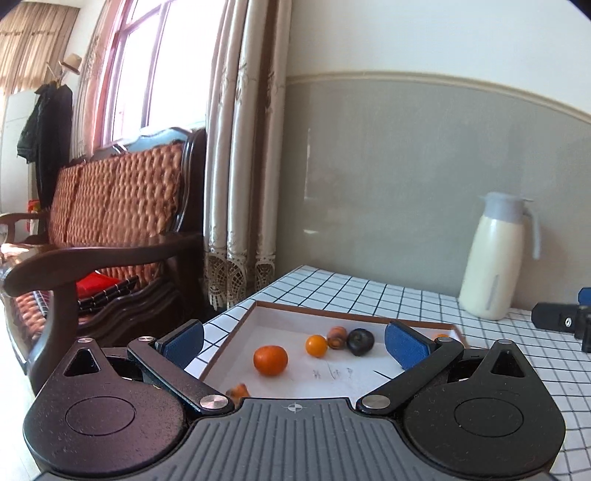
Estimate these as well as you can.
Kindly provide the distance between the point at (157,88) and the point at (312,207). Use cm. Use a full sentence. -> The distance separating the point at (157,88) and the point at (312,207) is roughly 113.1cm.
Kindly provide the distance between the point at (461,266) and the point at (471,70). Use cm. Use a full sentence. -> The distance separating the point at (461,266) and the point at (471,70) is roughly 53.7cm.
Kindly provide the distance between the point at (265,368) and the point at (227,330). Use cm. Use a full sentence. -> The distance separating the point at (265,368) and the point at (227,330) is roughly 12.9cm.
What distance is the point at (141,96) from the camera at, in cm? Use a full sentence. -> The camera is separated from the point at (141,96) by 114.1cm.
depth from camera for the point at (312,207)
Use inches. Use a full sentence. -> The distance between the lens and the point at (312,207) is 30.4in.
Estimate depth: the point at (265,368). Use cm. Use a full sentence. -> The point at (265,368) appears at a camera distance of 31.6cm.
